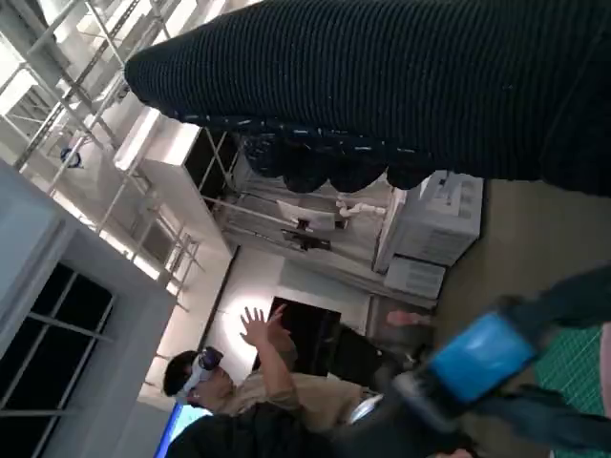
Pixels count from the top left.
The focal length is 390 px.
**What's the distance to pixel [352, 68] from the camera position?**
About 9.6 cm.

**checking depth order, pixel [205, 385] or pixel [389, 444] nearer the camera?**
Pixel [389, 444].

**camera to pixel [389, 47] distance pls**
About 9.2 cm.

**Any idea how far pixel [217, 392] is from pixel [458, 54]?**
About 136.0 cm.

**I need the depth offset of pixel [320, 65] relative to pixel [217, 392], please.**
About -117.1 cm.

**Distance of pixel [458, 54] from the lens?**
About 8.6 cm.

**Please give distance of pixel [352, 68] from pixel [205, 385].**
About 133.4 cm.

